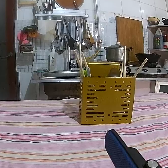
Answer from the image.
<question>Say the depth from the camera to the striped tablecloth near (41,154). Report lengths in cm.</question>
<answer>The camera is 26.0 centimetres from the striped tablecloth near (41,154).</answer>
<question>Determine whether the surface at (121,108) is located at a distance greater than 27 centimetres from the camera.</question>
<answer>yes</answer>
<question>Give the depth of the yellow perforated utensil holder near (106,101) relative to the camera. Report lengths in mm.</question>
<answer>410 millimetres, roughly.</answer>
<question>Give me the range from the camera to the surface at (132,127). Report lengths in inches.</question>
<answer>Approximately 15.3 inches.</answer>
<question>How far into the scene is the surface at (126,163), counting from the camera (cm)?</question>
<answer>It's about 7.7 centimetres away.</answer>
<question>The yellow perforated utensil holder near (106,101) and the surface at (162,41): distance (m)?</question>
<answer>Just about 1.910 metres.</answer>
